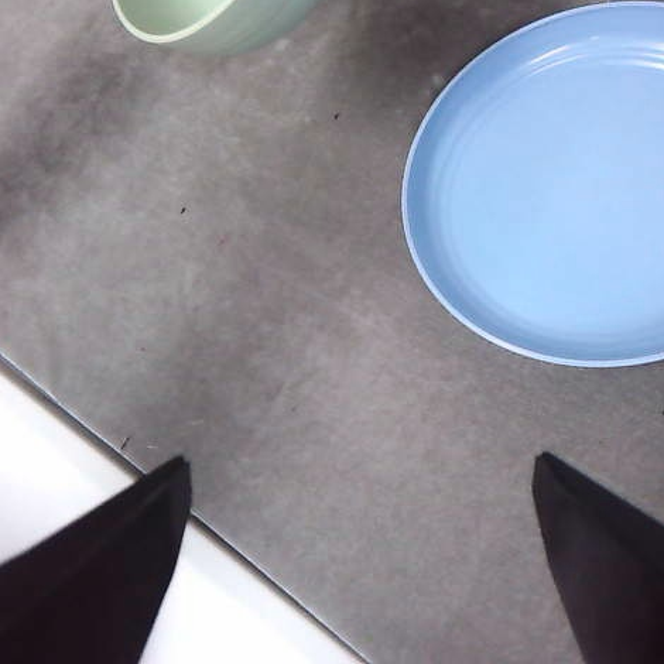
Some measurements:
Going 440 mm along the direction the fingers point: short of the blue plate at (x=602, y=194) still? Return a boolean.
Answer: false
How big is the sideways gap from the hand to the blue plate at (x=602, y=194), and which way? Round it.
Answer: right by 13 cm
